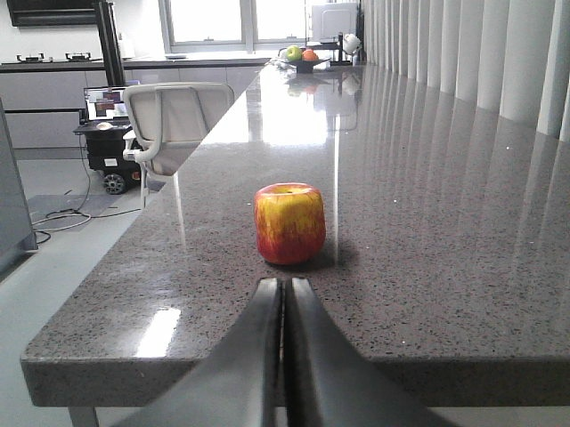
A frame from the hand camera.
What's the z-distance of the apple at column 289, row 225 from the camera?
Roughly 367mm
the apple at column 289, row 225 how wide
Roughly 61mm
